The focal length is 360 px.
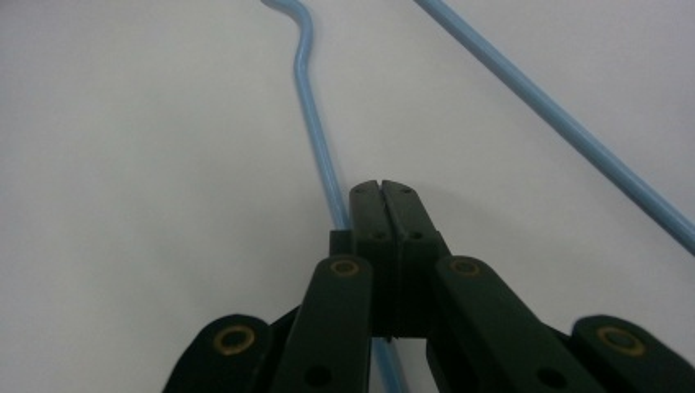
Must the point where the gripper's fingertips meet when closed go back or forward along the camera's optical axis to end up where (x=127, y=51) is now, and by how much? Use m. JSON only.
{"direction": "forward", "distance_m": 0.023}

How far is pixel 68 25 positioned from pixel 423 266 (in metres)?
0.166

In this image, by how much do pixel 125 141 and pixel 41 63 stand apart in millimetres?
52

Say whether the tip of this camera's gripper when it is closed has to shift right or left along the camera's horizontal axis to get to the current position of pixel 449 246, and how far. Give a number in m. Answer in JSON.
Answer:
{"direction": "right", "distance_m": 0.022}

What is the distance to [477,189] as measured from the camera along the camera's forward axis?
0.109m

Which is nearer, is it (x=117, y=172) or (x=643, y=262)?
(x=643, y=262)

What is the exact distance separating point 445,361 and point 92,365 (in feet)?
0.388

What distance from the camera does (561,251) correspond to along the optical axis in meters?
0.103

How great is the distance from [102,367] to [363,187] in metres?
0.105

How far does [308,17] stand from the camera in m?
0.127

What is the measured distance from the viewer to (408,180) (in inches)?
4.45

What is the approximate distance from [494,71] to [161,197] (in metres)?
0.120

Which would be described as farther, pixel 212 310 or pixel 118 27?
pixel 118 27

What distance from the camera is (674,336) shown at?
9.6cm

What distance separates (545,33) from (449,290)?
9.9 centimetres

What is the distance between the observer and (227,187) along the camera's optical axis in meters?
0.121

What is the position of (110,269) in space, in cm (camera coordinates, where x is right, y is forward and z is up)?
(-8.2, 12.2, -2.5)

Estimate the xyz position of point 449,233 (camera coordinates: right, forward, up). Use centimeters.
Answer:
(3.1, 10.8, -1.1)

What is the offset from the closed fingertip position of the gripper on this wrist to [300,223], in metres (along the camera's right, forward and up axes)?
(-0.024, 0.003, -0.002)

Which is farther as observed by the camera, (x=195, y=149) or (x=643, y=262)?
(x=195, y=149)

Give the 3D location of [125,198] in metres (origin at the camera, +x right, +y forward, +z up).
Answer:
(-0.079, 0.126, -0.001)

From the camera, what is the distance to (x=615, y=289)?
3.92 inches

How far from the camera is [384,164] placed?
0.115 meters

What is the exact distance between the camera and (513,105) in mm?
112

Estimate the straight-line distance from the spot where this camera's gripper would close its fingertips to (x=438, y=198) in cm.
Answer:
2.0
